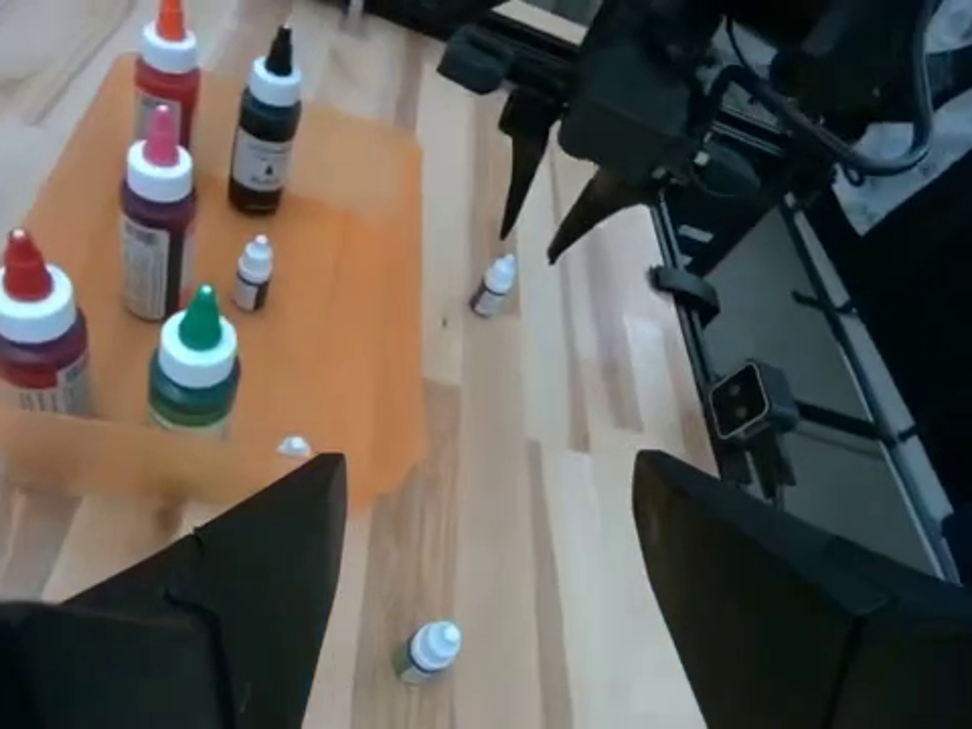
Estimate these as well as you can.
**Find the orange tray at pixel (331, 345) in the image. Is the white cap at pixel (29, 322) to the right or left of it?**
Left

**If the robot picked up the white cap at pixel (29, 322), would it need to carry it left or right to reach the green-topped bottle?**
Right

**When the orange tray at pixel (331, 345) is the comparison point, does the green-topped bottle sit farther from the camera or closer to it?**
Closer

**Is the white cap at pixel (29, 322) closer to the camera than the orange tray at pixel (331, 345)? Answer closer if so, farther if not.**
Closer

